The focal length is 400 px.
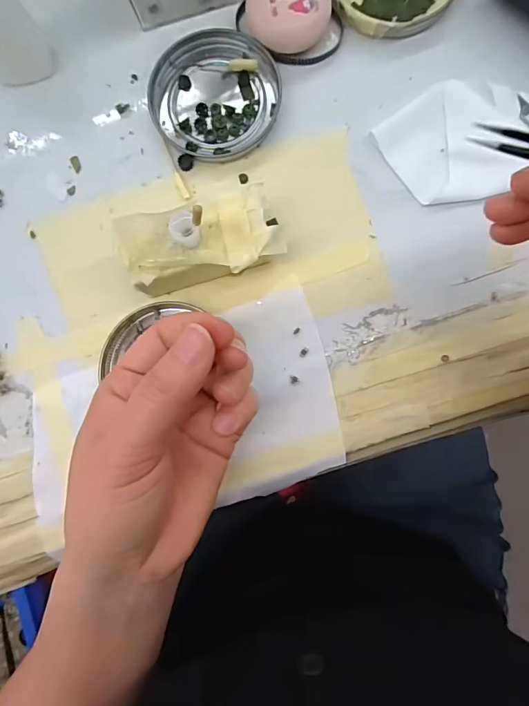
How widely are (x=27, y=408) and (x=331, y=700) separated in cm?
21.9

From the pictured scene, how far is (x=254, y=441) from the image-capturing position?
9.19 inches

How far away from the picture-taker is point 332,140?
0.24 metres

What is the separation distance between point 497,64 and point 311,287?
0.17 m

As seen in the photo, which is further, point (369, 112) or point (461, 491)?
point (461, 491)

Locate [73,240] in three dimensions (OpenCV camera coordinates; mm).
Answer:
(-119, -70, 250)

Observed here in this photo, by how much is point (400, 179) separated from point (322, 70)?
85 mm

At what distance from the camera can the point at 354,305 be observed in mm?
237

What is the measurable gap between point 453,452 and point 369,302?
249 mm

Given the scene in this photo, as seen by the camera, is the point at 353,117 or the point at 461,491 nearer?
the point at 353,117

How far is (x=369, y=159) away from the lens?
0.792 feet

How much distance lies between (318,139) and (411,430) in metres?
0.18

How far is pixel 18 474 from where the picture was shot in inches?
9.50

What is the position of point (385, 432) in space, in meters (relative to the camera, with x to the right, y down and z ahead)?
(0.070, 0.046, 0.231)

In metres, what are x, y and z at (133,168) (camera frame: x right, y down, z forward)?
(-0.082, -0.115, 0.251)

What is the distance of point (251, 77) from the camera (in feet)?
0.81

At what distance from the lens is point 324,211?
24.4 cm

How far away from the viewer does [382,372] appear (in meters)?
0.23

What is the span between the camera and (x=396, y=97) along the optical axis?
9.51 inches

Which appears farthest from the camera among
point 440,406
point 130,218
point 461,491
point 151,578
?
point 461,491

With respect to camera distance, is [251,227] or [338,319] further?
[338,319]

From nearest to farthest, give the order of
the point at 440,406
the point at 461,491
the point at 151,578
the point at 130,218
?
the point at 151,578
the point at 130,218
the point at 440,406
the point at 461,491
